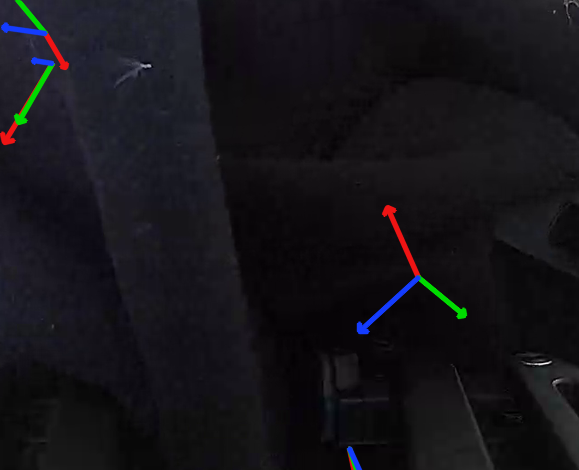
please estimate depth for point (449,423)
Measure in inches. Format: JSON {"value_in": 3.1}
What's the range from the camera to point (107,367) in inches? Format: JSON {"value_in": 3.5}
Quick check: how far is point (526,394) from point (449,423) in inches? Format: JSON {"value_in": 0.5}
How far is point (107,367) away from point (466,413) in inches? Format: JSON {"value_in": 1.9}
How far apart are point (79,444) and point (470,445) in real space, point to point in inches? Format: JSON {"value_in": 1.8}
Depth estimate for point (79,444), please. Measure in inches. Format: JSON {"value_in": 2.9}
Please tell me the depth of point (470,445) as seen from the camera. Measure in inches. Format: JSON {"value_in": 2.9}
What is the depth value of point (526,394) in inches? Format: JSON {"value_in": 3.3}
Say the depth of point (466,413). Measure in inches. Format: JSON {"value_in": 3.2}
